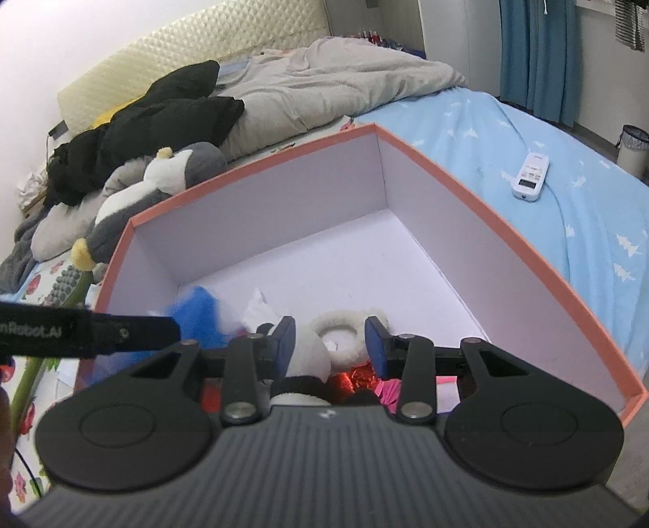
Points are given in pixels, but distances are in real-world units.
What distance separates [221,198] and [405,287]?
218 mm

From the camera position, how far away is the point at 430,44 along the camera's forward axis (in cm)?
142.1

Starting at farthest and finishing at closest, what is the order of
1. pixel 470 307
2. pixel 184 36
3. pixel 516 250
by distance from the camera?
pixel 184 36
pixel 470 307
pixel 516 250

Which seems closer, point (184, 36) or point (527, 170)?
point (527, 170)

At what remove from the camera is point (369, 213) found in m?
0.379

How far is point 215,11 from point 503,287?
198.5 cm

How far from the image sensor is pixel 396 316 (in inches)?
10.55

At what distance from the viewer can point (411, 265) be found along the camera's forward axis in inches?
12.04

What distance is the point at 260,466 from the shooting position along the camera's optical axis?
41 millimetres

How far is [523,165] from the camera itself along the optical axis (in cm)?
38.0

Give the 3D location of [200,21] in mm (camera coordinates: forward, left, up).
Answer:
(1280, 769, 1366)

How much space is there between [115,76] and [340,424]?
2.099 metres

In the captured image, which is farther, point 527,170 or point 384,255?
point 527,170

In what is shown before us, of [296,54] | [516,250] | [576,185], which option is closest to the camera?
[516,250]

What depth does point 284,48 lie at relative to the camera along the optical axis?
1540mm

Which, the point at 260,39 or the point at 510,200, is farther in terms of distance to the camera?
the point at 260,39

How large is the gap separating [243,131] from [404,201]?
0.423 meters

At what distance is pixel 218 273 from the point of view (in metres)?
0.369

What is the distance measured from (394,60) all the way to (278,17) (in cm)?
116.2

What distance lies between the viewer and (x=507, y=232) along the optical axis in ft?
0.518

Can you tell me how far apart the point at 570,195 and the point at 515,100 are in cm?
207.2

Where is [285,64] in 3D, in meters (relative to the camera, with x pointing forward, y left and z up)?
(0.889, 0.153, 0.644)

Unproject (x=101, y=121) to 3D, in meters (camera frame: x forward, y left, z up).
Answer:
(1.301, 1.384, 0.783)
